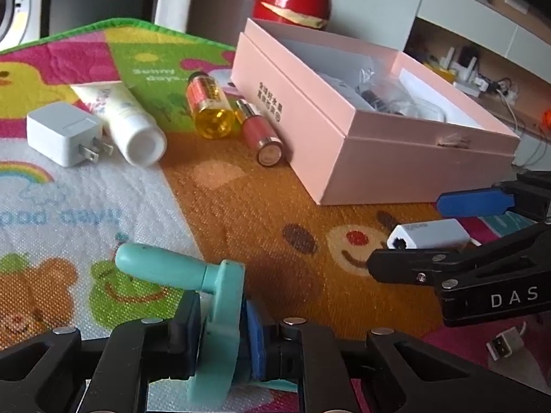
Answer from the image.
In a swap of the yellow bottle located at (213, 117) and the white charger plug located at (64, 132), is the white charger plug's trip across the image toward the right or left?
right
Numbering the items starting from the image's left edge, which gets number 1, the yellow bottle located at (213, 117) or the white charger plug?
the white charger plug
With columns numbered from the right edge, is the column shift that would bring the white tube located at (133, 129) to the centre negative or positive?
negative
